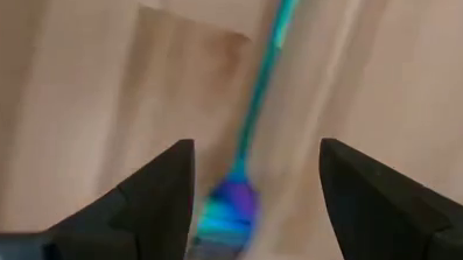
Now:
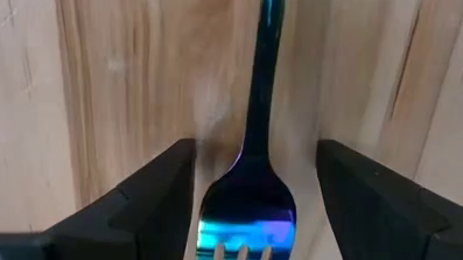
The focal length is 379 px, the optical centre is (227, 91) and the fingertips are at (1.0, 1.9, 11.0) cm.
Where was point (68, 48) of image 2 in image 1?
[126, 91]
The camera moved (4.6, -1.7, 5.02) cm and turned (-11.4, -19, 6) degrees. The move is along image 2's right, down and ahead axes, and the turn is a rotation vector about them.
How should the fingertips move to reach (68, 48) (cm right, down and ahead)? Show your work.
Same point in image 1: (126, 91)
Lens distortion: small
Without the rotation = (126, 91) rotated by (11.4, 19, -6) degrees = (250, 19)
Parallax in x = 250 − 68 = 182 px
Pixels from centre = 250 − 227 = 23 px
Depth = (focal length × move right − pixels from centre × move ahead) ÷ parallax = (379 × 4.6 − 23 × 5.02) ÷ 182 = (1743.4 − 115.46) ÷ 182 = 1627.94 ÷ 182 = 8.9 cm
Right of the camera = (x − centre x) × depth ÷ focal length = (68 − 227) × 8.9 ÷ 379 = -3.7 cm
Down from the camera = (y − centre y) × depth ÷ focal length = (48 − 91) × 8.9 ÷ 379 = -1.0 cm
From the fingertips = (right, down, depth) − fingertips = (-3.7, -1.0, 8.9) − (1.0, 1.9, 11.0) = (-4.7, -2.9, -2.1) cm
Between the fingers? no
